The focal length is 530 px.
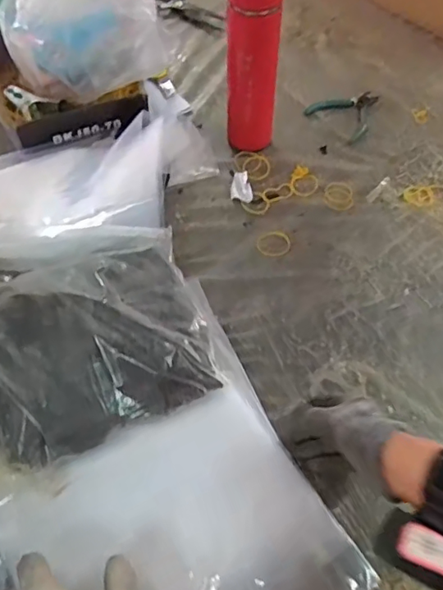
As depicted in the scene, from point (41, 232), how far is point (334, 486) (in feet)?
1.396

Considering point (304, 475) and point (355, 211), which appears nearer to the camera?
point (304, 475)

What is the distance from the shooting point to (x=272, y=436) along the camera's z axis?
53.3cm

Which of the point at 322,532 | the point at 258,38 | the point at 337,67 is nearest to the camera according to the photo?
the point at 322,532

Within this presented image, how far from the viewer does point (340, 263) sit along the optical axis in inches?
25.90

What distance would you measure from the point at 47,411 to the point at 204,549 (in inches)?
7.54

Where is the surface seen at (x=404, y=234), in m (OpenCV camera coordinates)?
(0.237, -0.079, 0.681)

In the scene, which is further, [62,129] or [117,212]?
[62,129]

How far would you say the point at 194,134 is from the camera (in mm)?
684

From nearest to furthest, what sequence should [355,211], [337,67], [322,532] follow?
1. [322,532]
2. [355,211]
3. [337,67]

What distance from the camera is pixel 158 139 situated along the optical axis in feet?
2.202

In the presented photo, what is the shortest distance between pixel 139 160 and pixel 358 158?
1.048ft

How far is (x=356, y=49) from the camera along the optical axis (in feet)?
2.979

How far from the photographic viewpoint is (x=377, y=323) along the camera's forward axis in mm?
607

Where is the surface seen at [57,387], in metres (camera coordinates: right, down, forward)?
(-0.155, 0.088, 0.510)

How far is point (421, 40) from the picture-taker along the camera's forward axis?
36.36 inches

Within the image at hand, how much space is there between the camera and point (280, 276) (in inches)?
25.50

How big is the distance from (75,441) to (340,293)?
0.336 m

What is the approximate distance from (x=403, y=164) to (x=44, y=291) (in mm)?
510

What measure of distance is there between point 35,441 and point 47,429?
1.4cm

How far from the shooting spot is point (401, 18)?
38.10 inches

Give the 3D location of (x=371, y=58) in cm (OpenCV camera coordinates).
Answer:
(25.4, -40.0, 89.3)
